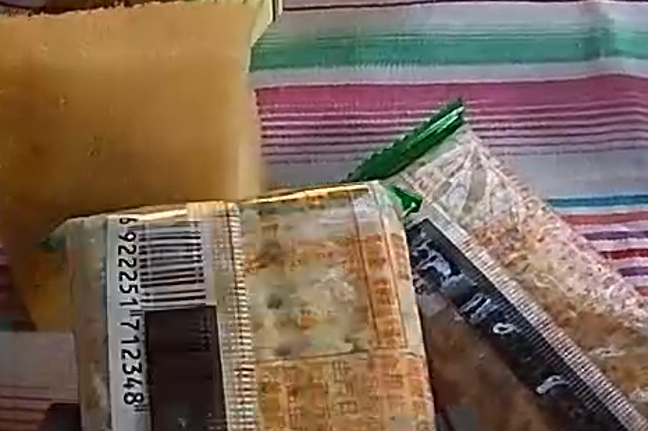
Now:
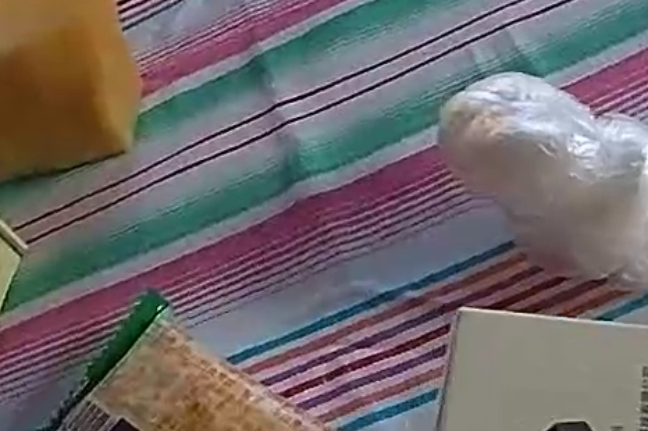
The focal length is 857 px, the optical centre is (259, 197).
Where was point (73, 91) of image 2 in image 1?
out of view
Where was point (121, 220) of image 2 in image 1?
[399, 24]
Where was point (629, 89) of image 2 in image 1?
out of view
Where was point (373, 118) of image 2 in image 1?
out of view
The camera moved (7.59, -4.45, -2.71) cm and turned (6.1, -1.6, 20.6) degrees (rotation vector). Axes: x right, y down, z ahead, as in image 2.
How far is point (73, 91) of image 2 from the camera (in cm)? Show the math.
Same point in image 1: out of view, so can't triangulate
Estimated depth ≈ 26.3 cm
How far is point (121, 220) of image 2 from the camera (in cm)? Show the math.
Same point in image 1: (399, 24)
Lens distortion: small
Corrected for the turn = (399, 24) rotated by (-6.1, 1.6, -20.6) degrees = (368, 73)
Disparity in x = 368 - 121 = 247 px
Pixels from centre = 368 - 259 = 109 px
Depth = (focal length × move right - pixels from centre × move ahead) / disparity = (857 × 7.59 - 109 × (-2.71)) / 247 = (6504.63 - (-295.39)) / 247 = 6800.02 / 247 = 27.5 cm
